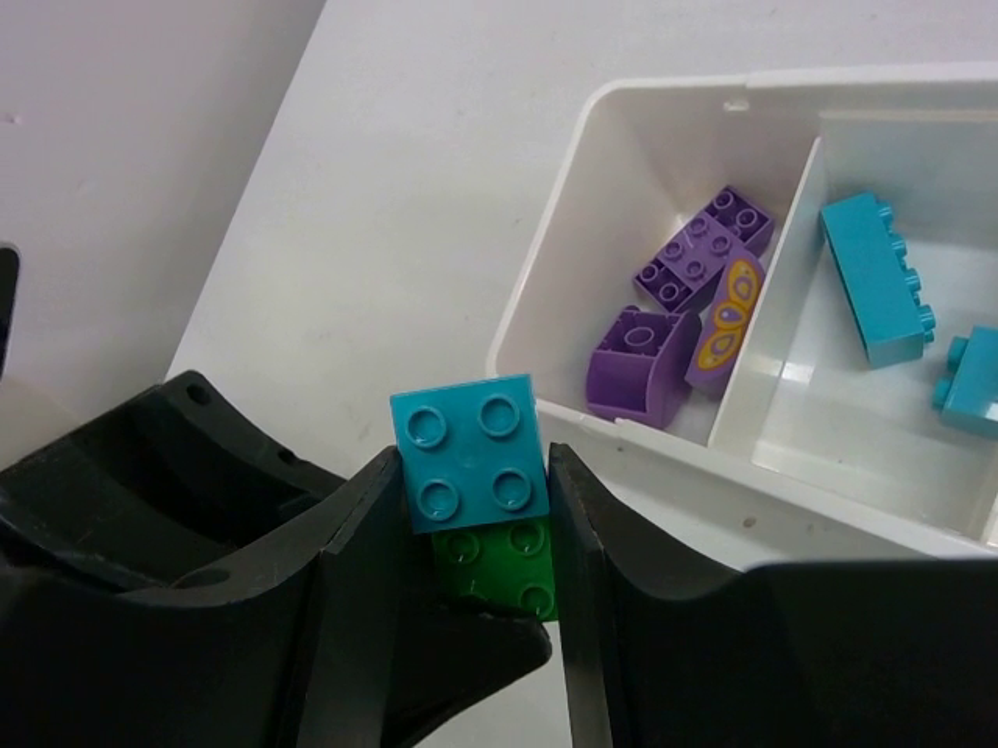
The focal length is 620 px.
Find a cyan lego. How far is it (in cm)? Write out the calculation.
Position in the image: (470, 440)
Opposite edges: (459, 386), (480, 524)
Size in the image = sqrt((480 - 459)**2 + (524 - 386)**2) = 140 px
Actual size ~ 3.1 cm
Depth = focal length * actual size / size in the image = 620 * 3.1 / 140 = 13.7 cm
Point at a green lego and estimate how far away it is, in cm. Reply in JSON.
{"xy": [490, 561], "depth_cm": 14.3}
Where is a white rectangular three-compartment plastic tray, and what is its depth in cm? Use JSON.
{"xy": [822, 458], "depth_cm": 25.9}
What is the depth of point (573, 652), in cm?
9.7
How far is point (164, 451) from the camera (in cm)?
16.8
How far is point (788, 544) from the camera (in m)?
0.262
